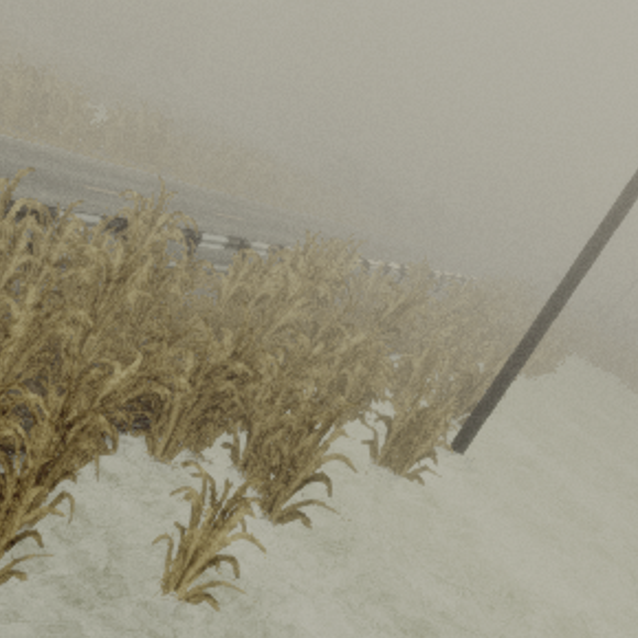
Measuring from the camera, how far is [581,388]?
106 ft

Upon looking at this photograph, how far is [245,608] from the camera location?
6357mm

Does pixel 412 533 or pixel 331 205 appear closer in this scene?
pixel 412 533

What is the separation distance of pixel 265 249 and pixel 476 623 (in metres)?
10.4

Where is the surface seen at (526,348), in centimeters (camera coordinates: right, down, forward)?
(346, 58, 1239)

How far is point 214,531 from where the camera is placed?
17.7 feet

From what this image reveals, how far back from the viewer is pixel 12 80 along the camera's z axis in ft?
69.1

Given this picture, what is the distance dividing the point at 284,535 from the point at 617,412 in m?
26.1

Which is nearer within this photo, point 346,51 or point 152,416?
point 152,416

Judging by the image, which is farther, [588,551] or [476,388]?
[476,388]

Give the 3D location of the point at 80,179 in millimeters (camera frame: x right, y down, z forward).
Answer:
(-5753, -3263, 16769)

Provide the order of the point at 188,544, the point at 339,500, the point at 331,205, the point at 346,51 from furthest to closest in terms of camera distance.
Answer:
the point at 346,51, the point at 331,205, the point at 339,500, the point at 188,544

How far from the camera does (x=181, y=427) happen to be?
7.47 metres

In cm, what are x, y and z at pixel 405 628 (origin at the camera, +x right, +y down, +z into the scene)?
(93, 338, 745)

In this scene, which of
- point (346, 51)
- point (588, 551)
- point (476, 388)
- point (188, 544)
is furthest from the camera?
point (346, 51)

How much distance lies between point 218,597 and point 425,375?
799cm

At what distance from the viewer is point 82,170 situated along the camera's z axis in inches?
709

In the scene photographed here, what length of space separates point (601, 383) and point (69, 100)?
2681cm

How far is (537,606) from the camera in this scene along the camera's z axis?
961 cm
